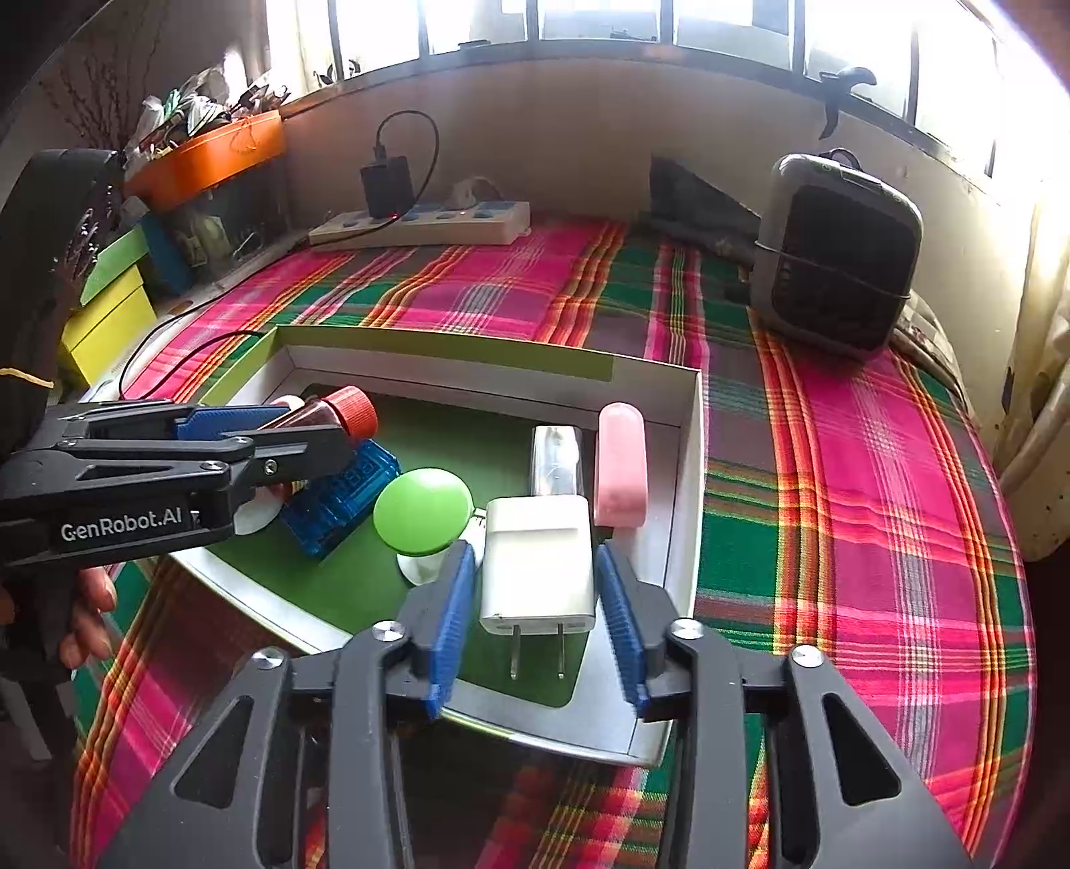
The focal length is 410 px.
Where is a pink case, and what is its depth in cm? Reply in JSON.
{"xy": [621, 468], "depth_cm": 14.4}
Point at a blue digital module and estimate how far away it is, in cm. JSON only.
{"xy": [341, 494], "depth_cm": 15.4}
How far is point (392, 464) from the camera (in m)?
0.165
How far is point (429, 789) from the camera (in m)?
0.094
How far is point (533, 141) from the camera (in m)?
0.361
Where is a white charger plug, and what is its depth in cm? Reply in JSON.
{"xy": [538, 568], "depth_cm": 11.3}
